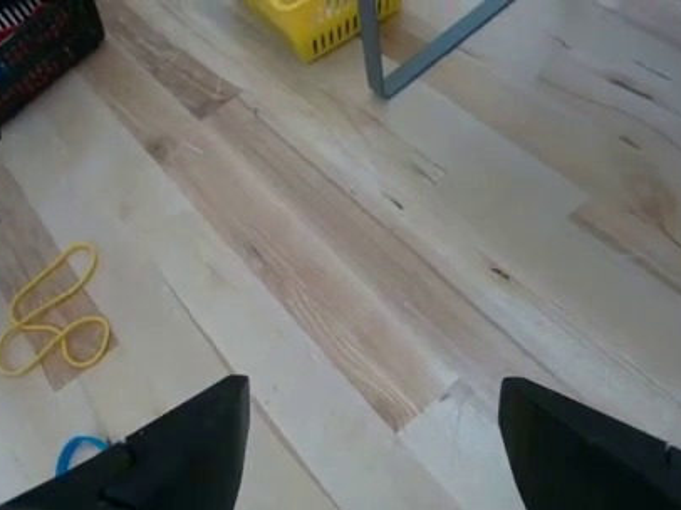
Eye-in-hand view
[request] Is the black basket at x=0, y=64 to the gripper's left or to its right?
[reply] Left
[request] Advance the TCP 6 inches along its approach direction: would it remain short of the black basket? Answer yes or no.
[reply] Yes
[request] In the camera's picture, would you move the gripper up or down to point at the black basket?
[reply] Up
